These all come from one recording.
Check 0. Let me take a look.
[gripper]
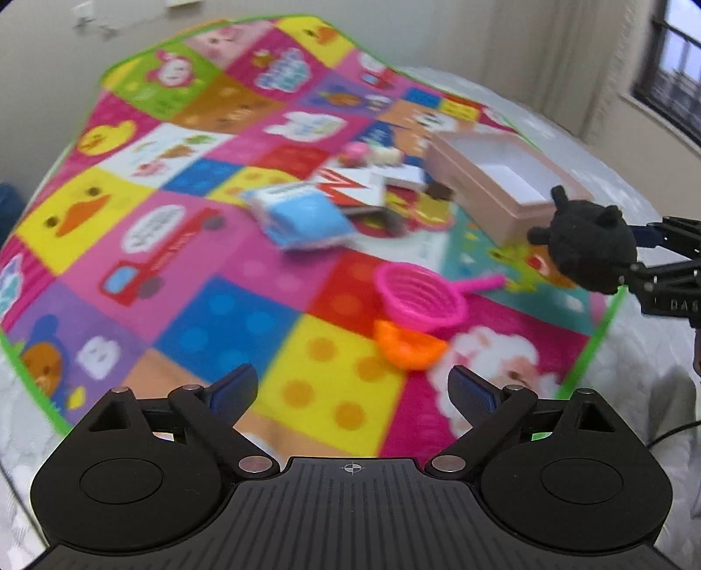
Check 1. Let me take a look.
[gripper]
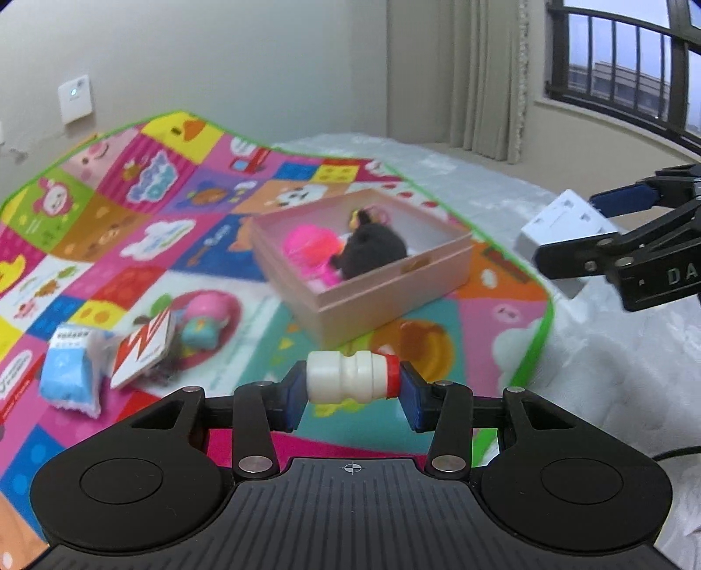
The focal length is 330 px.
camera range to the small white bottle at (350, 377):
5.3 inches.
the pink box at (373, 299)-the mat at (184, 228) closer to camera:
The pink box.
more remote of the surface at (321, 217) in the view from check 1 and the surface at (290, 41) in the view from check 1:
The surface at (290, 41) in the view from check 1.
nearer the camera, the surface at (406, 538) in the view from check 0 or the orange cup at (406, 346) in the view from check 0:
The surface at (406, 538) in the view from check 0.
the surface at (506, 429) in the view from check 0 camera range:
2.8 inches.
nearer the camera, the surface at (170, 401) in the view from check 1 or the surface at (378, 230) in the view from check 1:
The surface at (170, 401) in the view from check 1.
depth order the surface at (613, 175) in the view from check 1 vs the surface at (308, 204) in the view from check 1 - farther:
The surface at (613, 175) in the view from check 1.
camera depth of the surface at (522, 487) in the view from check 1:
1.9 inches.
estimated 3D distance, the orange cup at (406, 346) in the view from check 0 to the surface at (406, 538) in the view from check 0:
8.2 inches.
